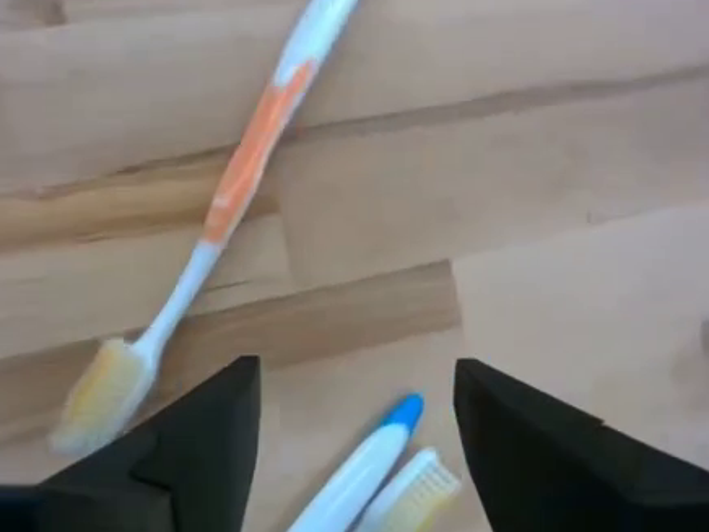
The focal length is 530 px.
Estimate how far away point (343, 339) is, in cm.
16.4
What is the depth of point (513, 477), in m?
0.08
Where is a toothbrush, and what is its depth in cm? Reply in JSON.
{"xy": [332, 510], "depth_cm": 15.6}
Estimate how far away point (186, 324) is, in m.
0.15
